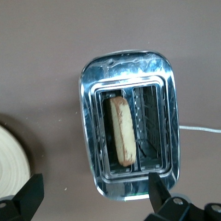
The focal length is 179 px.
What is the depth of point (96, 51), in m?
0.44
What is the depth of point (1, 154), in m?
0.46
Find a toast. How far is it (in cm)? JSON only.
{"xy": [122, 131], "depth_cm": 25.3}
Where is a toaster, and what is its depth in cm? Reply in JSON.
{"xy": [127, 69], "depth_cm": 27.2}
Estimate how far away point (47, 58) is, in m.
0.44
